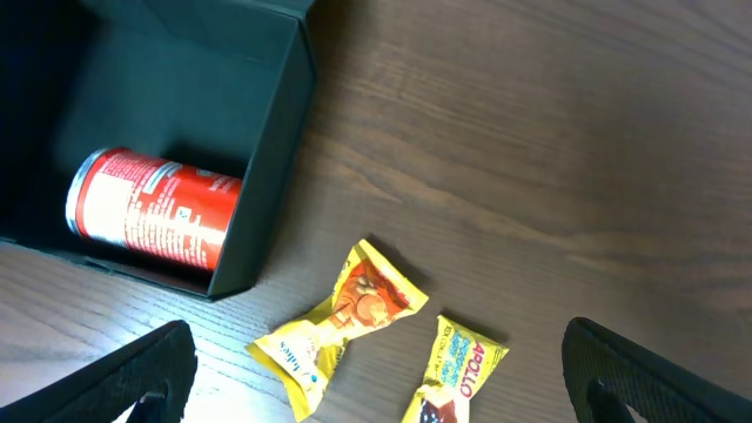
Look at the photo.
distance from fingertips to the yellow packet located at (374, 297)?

about 0.170m

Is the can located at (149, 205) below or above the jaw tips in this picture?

above

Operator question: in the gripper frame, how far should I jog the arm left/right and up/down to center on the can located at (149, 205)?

left 0.136m, down 0.022m

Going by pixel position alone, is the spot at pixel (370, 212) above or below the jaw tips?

above

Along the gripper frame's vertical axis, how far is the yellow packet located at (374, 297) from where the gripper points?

down 0.093m

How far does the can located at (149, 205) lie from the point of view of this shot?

about 0.230m

